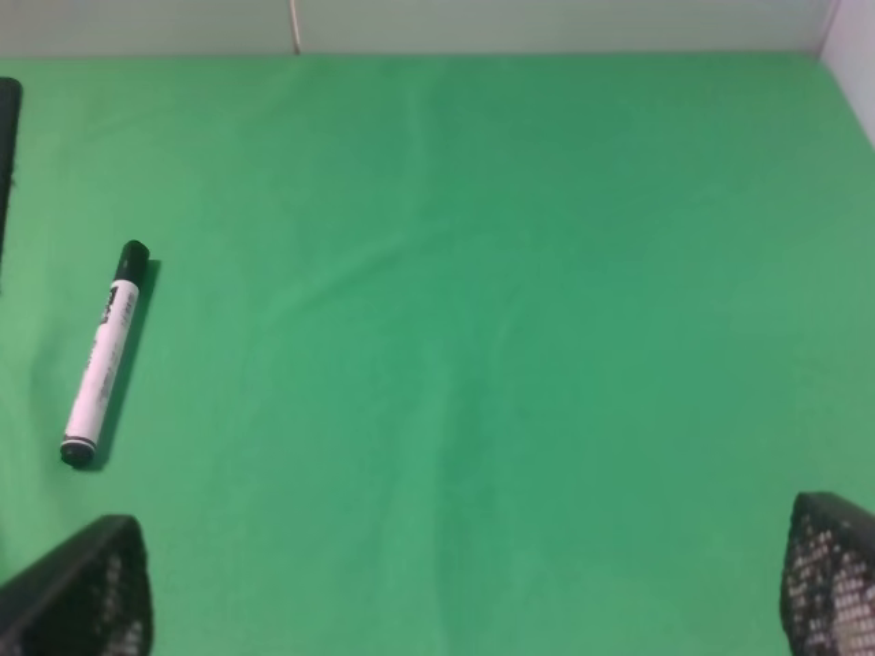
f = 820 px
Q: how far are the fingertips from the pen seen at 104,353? The gap is 36.5 cm.
